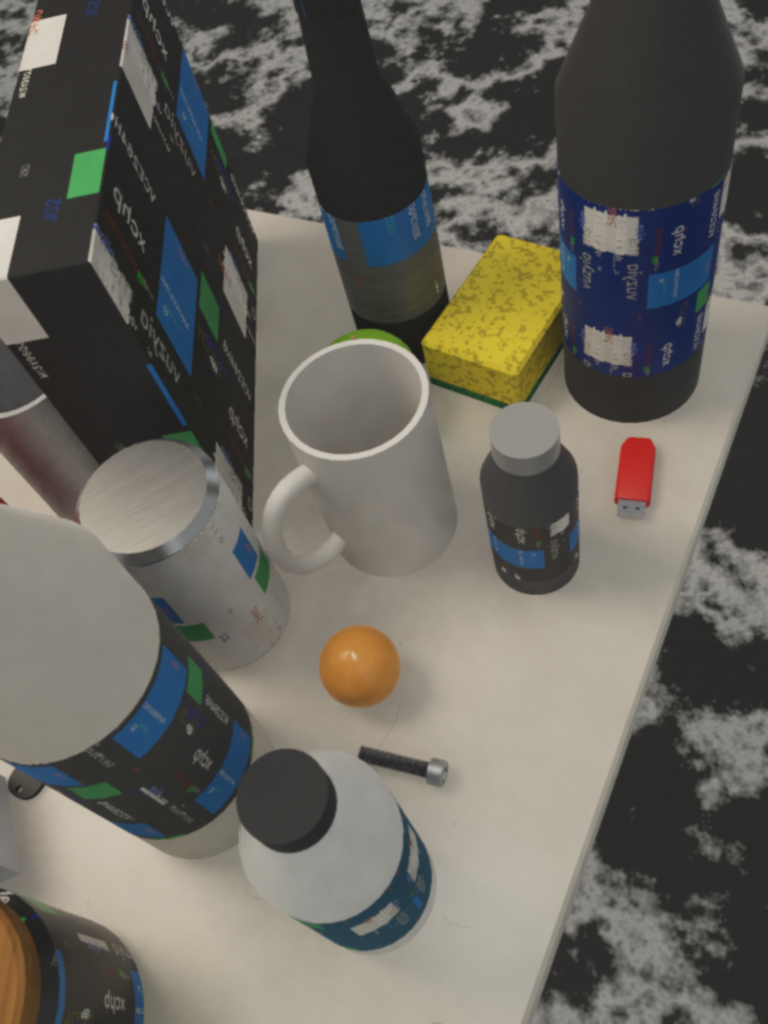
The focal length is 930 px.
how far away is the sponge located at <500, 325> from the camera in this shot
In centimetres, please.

52.6 cm.

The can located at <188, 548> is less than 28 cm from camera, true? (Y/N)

N.

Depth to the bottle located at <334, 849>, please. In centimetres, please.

30.3 cm.

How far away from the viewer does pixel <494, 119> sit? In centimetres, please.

171.3 cm.

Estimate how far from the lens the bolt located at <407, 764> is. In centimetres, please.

43.0 cm.

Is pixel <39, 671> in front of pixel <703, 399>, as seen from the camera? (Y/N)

Y.

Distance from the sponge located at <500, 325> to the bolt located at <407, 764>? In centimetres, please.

24.9 cm.

